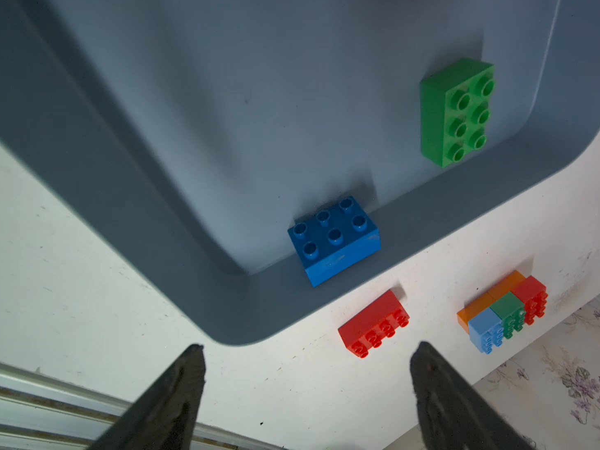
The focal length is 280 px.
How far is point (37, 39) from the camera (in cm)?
9.3
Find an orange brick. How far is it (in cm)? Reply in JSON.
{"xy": [484, 302], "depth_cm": 35.4}
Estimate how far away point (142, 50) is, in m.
0.106
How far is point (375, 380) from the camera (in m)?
0.380
